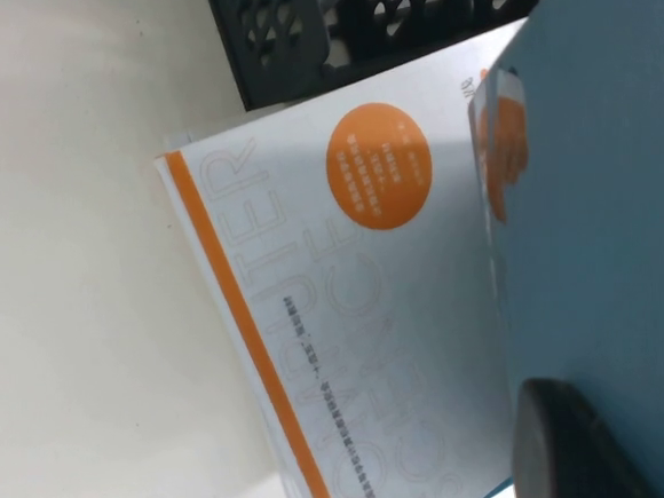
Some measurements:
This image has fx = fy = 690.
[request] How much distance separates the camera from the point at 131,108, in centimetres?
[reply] approx. 35.9 centimetres
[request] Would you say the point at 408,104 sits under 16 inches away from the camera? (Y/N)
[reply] Y
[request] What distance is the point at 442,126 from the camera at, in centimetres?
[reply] approx. 28.7 centimetres
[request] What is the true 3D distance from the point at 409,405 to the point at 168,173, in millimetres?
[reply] approx. 131 millimetres
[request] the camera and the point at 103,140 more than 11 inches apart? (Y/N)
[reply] Y
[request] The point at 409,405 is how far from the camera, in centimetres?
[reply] approx. 27.8 centimetres
